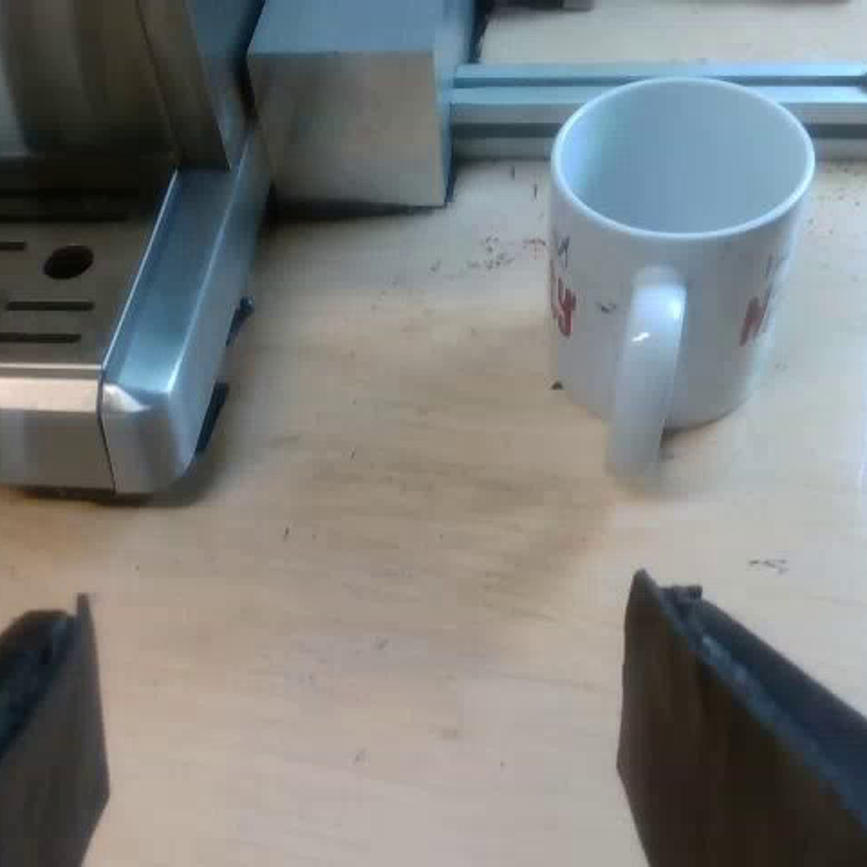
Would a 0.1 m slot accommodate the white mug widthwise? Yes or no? yes
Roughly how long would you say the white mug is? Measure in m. around 0.121 m
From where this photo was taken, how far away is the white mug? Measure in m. around 0.417 m
